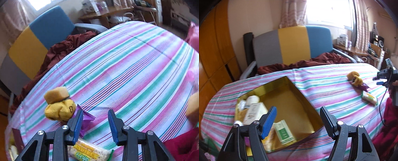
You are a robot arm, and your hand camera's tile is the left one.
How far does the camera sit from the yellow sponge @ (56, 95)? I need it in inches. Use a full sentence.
The yellow sponge @ (56, 95) sits 7.0 inches from the camera.
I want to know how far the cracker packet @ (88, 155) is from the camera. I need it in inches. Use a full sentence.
In this image, the depth of the cracker packet @ (88, 155) is roughly 4.3 inches.
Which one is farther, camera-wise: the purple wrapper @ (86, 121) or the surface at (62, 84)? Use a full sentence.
Given the purple wrapper @ (86, 121) and the surface at (62, 84), the farther one from the lens is the surface at (62, 84).
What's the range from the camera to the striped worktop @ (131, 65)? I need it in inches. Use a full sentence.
Seen from the camera, the striped worktop @ (131, 65) lies at a depth of 8.7 inches.
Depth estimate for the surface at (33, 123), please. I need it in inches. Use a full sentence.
Measured from the camera, the surface at (33, 123) is 8.5 inches away.
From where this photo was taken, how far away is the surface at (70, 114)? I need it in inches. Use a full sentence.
The photo places the surface at (70, 114) at a depth of 6.3 inches.
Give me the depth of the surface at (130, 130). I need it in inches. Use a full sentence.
The surface at (130, 130) sits 2.6 inches from the camera.
